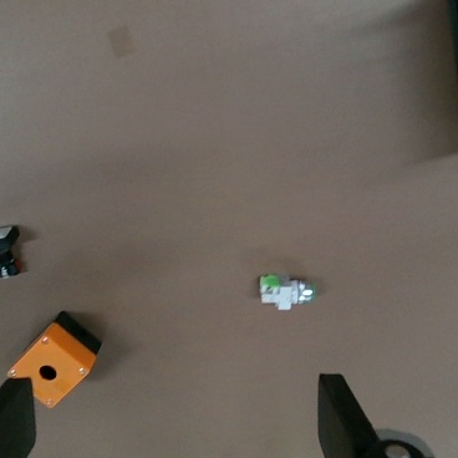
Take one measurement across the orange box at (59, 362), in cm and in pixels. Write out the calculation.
Real size ≈ 7.2 cm
Edges: (34, 341), (80, 380)
Size in pixels = √((80 − 34)² + (380 − 341)²) = 60 px
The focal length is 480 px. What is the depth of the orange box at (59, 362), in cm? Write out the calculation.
Distance from the camera = focal length × real size ÷ size in pixels = 480 × 7.2 ÷ 60 = 57.6 cm
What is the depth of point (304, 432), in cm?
67.5
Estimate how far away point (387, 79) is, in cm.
53.0
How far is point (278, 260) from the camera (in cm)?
59.9
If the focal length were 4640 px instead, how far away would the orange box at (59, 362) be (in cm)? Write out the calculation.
Distance from the camera = focal length × real size ÷ size in pixels = 4640 × 7.2 ÷ 60 = 556.8 cm
